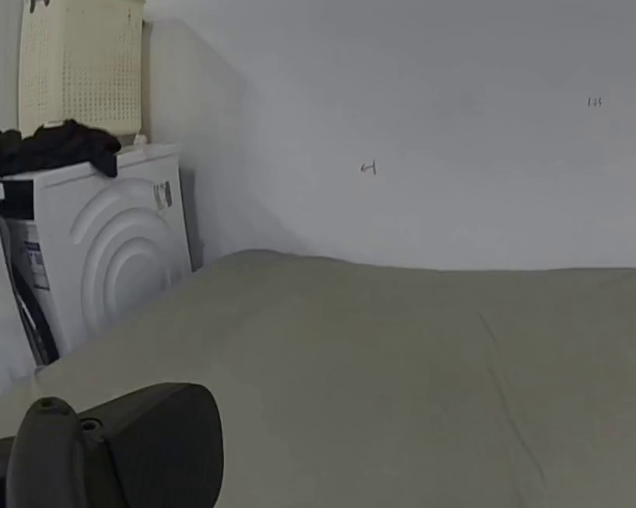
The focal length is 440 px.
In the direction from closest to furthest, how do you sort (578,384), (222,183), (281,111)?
(578,384) → (281,111) → (222,183)

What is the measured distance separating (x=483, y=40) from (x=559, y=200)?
499 millimetres

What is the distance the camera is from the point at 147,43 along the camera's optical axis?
56.49 inches

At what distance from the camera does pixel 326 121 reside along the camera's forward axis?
1.27m

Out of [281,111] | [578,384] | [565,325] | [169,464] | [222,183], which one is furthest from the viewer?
[222,183]

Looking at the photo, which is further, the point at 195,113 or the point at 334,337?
the point at 195,113

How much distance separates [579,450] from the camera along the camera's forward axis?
475 mm

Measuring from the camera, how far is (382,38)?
113.0 centimetres

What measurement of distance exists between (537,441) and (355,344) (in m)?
0.40

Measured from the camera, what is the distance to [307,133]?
1.30 metres

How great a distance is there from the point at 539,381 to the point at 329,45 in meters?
1.05

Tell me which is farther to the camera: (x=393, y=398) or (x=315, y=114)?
(x=315, y=114)

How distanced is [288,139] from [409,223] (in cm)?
44.7

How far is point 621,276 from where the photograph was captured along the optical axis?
95.1cm

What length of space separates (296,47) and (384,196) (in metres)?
0.52

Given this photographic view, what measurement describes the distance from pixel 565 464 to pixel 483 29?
41.56 inches

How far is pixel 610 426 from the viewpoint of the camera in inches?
19.43

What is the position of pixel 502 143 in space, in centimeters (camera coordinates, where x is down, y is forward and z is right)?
(-30.0, 109.2, 49.4)

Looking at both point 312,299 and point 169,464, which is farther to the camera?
point 312,299

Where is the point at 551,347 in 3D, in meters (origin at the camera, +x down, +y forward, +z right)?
(0.184, 0.715, 0.411)

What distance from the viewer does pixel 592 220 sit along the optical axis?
3.464 feet

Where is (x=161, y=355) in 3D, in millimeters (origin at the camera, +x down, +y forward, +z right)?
(197, 836, -311)

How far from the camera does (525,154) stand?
1.08 m
